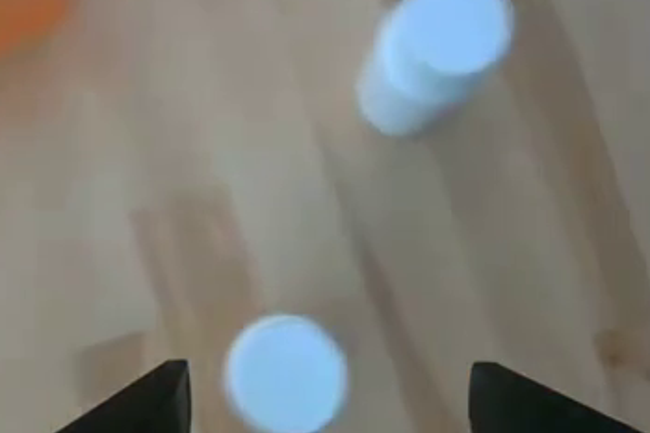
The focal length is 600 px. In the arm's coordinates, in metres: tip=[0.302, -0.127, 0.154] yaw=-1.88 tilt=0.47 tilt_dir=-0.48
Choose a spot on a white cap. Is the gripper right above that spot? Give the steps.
White cap: pixel (286, 367)
Spot straight below the gripper: (288, 372)
Offset right in the image: about 0.000 m
Offset up in the image: about 0.001 m
Image right, in the arm's axes = (cos(yaw), sin(yaw)) = (cos(-1.88), sin(-1.88)) = (-0.304, -0.953)
Image up, in the arm's axes = (-sin(yaw), cos(yaw)) = (0.953, -0.304)
Move = offset right * image right + offset up * image up = 0.000 * (-0.304, -0.953) + 0.001 * (0.953, -0.304) = (0.001, 0.000) m
Goal = tip + move = (0.302, -0.127) + (0.001, 0.000) = (0.303, -0.127) m
Distance to move = sqrt(0.001^2 + 0.000^2) = 0.001 m
Lined up (within 0.02 m)? 0.001 < 0.02, so yes
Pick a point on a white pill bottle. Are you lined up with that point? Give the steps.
White pill bottle: pixel (444, 36)
Spot straight below the gripper: (288, 372)
Offset right in the image: about 0.051 m
Offset up in the image: about 0.110 m
Image right, in the arm's axes = (cos(yaw), sin(yaw)) = (cos(-1.88), sin(-1.88)) = (-0.304, -0.953)
Image up, in the arm's axes = (-sin(yaw), cos(yaw)) = (0.953, -0.304)
Move = offset right * image right + offset up * image up = 0.051 * (-0.304, -0.953) + 0.110 * (0.953, -0.304) = (0.089, -0.082) m
Goal = tip + move = (0.302, -0.127) + (0.089, -0.082) = (0.391, -0.209) m
Distance to move = sqrt(0.089^2 + (-0.082)^2) = 0.121 m
Lined up (within 0.02 m)? 0.121 >= 0.02, so no
